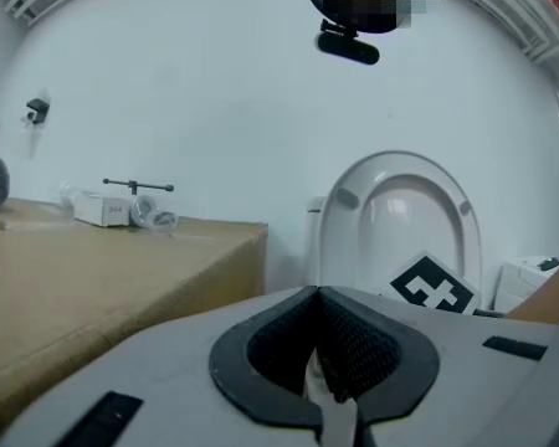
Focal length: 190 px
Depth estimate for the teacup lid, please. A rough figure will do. I don't see any teacup lid in this image.
